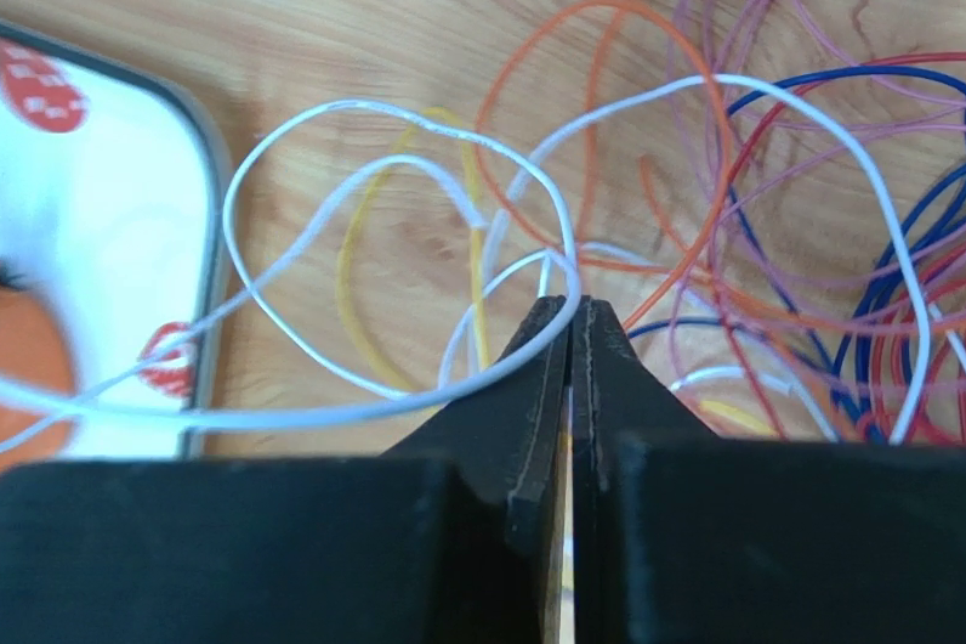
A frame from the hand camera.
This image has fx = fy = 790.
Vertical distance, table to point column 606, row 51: 0 mm
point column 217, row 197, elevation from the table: 17 mm
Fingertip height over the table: 72 mm
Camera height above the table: 204 mm
